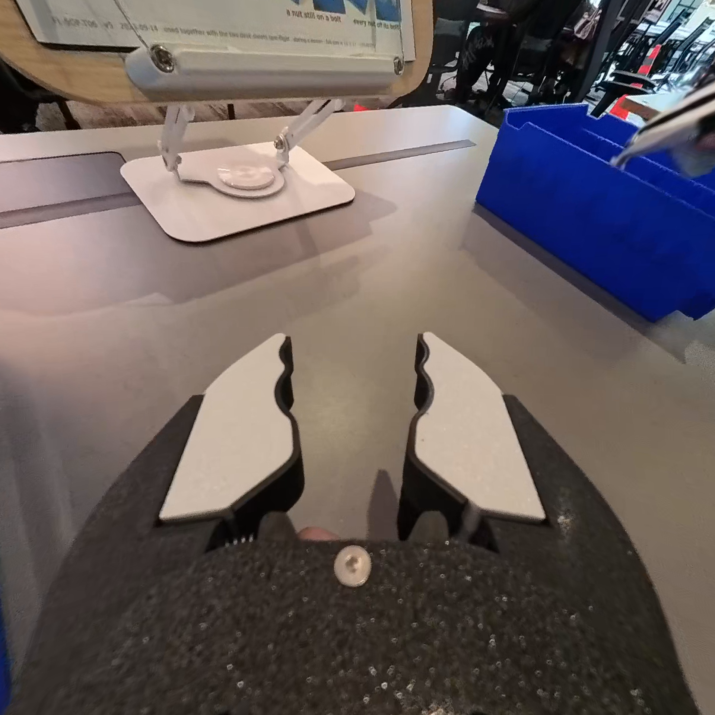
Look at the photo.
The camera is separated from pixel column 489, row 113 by 3258 mm.
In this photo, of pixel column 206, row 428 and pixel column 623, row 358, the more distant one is pixel column 623, row 358.
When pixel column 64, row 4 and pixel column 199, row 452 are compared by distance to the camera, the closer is pixel column 199, row 452.
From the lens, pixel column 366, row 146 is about 476 mm away.
